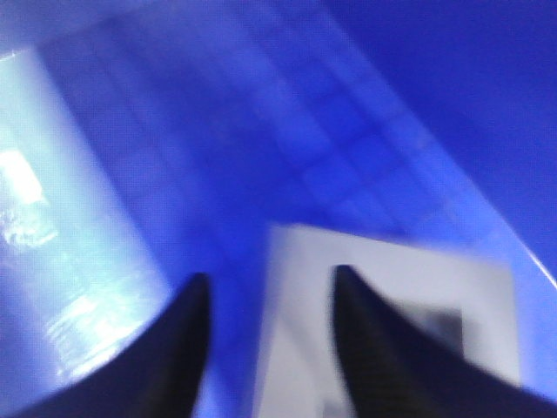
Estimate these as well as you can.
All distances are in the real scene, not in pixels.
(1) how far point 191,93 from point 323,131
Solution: roughly 8.7 cm
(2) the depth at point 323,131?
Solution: roughly 27.2 cm
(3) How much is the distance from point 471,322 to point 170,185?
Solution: roughly 16.8 cm
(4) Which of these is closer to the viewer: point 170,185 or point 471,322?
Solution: point 471,322
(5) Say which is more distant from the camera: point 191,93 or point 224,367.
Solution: point 191,93
